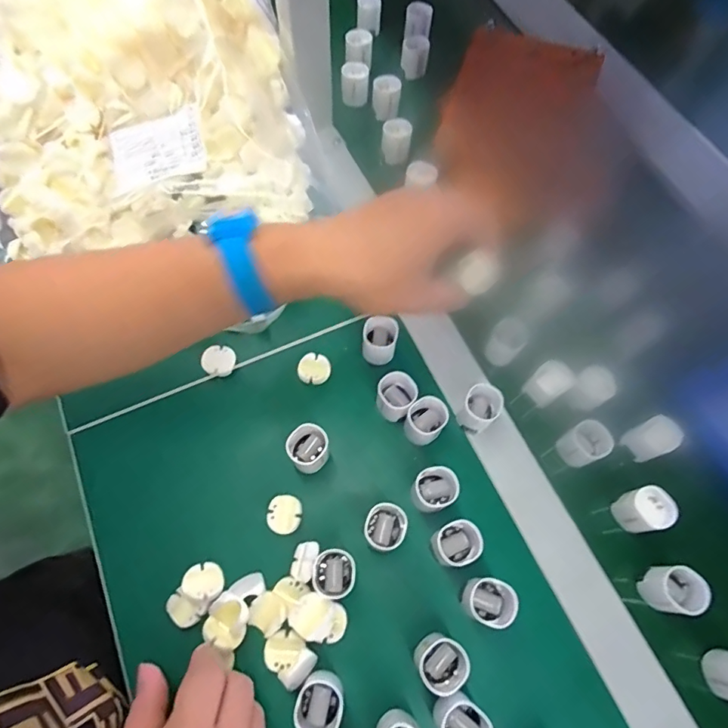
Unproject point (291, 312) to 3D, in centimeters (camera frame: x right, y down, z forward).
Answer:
(-6.5, -4.7, 43.3)

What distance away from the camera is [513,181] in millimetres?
618

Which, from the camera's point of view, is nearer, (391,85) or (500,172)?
(391,85)

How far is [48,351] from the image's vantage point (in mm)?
286

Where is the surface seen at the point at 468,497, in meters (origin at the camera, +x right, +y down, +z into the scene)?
(0.082, 0.104, 0.375)

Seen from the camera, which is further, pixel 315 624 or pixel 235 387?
pixel 235 387

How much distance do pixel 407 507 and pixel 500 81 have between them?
19.99 inches

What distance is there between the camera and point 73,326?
11.31 inches

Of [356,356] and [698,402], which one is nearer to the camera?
[356,356]

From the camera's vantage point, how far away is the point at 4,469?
1.04 metres

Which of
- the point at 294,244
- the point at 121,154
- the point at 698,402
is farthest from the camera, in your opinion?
the point at 698,402

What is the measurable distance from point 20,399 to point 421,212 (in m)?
0.27

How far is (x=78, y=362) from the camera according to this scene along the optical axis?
0.984 ft

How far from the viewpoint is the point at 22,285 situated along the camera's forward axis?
0.26m

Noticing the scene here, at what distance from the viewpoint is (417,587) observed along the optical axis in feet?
1.15

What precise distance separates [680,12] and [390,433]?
1.43 m

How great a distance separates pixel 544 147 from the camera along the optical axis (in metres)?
0.60

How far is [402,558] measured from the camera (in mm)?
358

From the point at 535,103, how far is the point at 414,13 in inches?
7.29

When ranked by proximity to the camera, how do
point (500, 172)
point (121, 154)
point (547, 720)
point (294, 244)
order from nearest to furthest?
point (294, 244)
point (547, 720)
point (121, 154)
point (500, 172)

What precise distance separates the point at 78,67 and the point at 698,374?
2.248 ft

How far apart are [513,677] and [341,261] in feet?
0.98

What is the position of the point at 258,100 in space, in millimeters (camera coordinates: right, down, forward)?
(-104, -261, 475)
